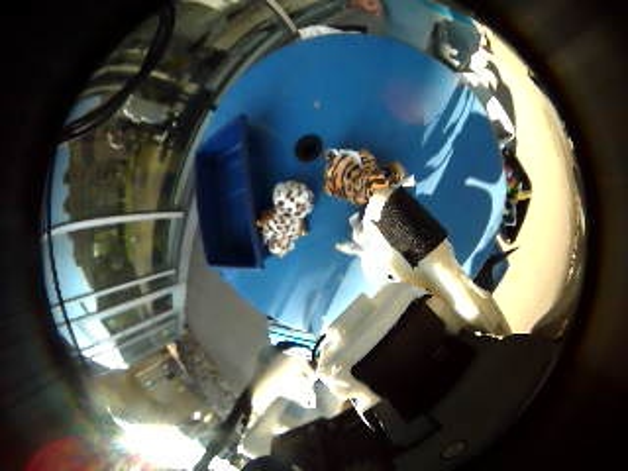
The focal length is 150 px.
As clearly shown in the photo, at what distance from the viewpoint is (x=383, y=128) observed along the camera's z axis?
278 millimetres

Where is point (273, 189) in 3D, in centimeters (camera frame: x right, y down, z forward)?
(-10.8, -11.6, 39.4)

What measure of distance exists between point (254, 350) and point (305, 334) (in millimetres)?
1927

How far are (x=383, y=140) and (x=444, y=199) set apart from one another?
0.619ft

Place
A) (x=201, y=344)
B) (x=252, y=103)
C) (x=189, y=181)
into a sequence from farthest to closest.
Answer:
(x=201, y=344) > (x=189, y=181) > (x=252, y=103)

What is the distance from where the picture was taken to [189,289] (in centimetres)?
208.5

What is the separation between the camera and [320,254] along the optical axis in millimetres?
373

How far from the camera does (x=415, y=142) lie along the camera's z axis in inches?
10.22

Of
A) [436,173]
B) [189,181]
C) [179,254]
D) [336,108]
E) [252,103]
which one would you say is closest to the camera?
[436,173]

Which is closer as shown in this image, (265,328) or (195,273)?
(265,328)

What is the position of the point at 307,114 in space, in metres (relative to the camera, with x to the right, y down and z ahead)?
(-0.016, -0.311, 0.333)

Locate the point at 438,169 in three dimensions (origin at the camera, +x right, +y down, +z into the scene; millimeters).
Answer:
(276, -136, 250)

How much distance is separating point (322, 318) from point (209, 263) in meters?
0.382

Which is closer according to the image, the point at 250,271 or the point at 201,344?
the point at 250,271

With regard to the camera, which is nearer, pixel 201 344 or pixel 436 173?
pixel 436 173

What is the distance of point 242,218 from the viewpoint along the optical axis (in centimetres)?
44.0

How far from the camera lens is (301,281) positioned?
1.326 feet

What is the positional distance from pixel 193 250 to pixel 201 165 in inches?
82.29

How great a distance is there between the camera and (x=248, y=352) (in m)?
1.719

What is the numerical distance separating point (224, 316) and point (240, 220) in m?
2.103

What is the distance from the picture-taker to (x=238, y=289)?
19.87 inches

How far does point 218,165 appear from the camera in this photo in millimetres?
451

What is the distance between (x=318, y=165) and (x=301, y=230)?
0.538ft
